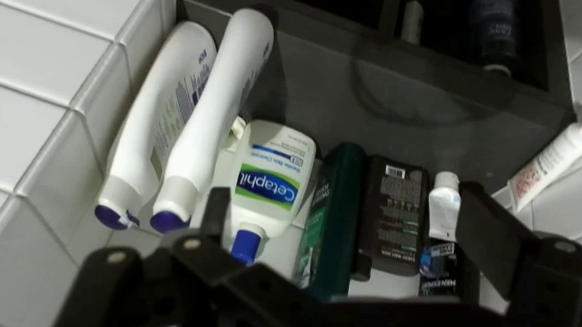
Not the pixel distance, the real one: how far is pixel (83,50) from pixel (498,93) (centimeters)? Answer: Around 41.5 cm, point to point.
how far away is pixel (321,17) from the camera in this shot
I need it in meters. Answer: Somewhere near 0.460 m.
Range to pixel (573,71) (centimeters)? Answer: About 52.4 cm from the camera.
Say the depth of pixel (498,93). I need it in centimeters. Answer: I'd estimate 46.8 cm.
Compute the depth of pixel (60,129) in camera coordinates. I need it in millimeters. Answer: I'd estimate 307 mm.
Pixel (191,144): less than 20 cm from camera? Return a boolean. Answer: False
